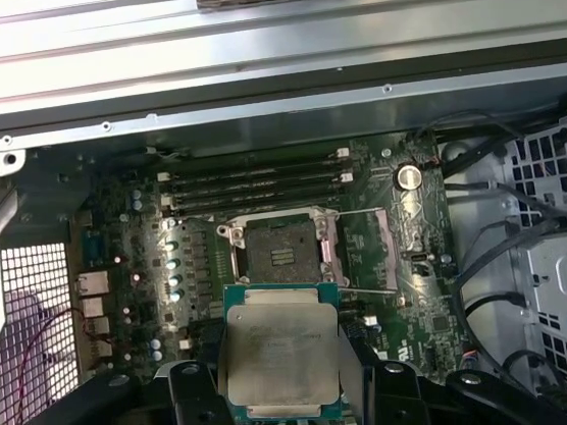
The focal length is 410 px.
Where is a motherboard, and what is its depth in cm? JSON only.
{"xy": [349, 213], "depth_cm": 33.8}
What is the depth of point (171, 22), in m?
0.376
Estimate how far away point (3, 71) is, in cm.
36.5
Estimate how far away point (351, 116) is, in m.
0.269
